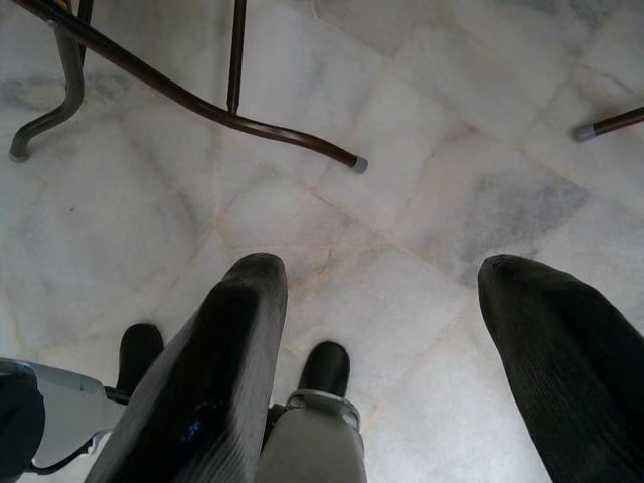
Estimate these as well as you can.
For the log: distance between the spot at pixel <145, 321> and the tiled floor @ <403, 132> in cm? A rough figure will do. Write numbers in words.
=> Fifty-four centimetres
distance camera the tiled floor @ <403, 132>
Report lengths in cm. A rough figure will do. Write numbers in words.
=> Seventy-one centimetres
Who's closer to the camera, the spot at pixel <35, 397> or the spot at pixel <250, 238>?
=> The spot at pixel <35, 397>
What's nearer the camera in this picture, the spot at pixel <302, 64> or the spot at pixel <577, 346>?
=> The spot at pixel <577, 346>
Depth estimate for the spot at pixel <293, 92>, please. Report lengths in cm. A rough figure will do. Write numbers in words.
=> Seventy-three centimetres
